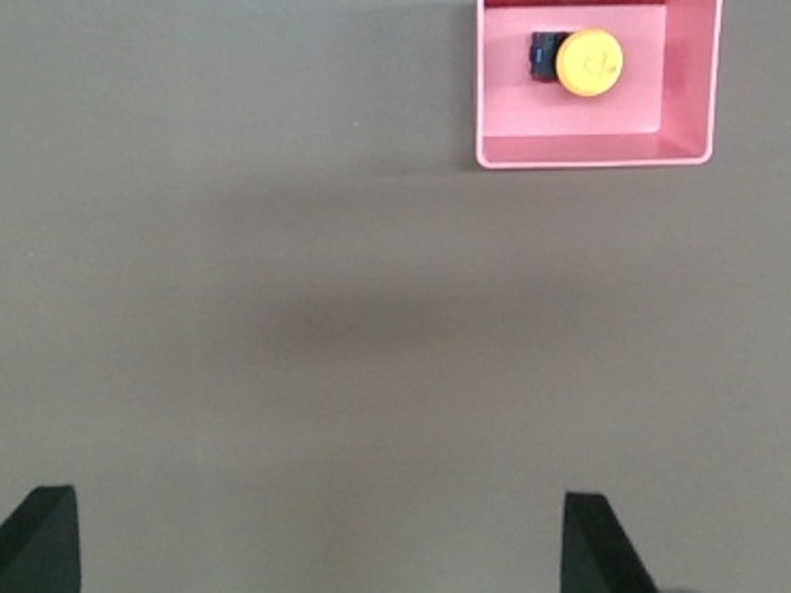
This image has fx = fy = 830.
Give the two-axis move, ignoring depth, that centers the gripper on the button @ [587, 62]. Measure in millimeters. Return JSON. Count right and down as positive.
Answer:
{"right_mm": 132, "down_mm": -109}
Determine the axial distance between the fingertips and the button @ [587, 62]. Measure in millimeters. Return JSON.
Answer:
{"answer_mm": 325}
